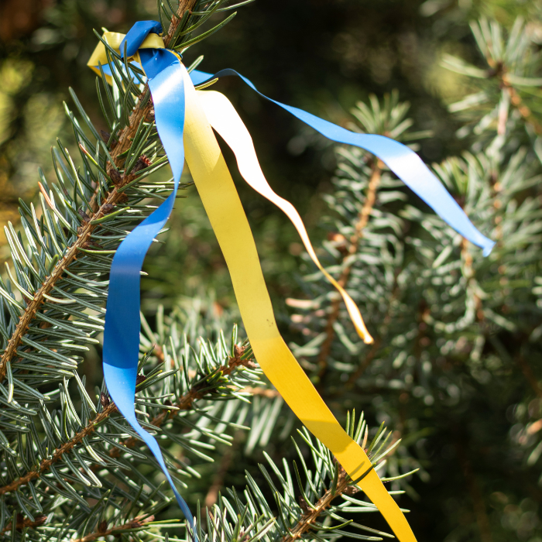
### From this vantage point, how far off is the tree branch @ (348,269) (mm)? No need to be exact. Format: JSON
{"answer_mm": 516}

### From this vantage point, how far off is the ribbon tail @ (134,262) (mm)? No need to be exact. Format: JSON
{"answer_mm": 294}

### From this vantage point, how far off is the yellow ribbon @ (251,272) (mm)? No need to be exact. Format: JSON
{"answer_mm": 317}

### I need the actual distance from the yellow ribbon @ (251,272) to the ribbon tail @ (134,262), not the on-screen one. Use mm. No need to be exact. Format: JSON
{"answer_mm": 56}

